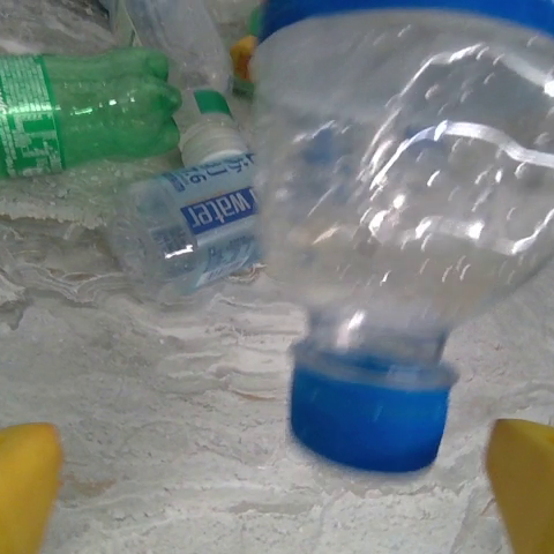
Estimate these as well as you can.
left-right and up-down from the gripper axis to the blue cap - right by 17 mm and up by 17 mm
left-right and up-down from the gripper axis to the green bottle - left by 114 mm and up by 51 mm
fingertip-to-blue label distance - 146 mm
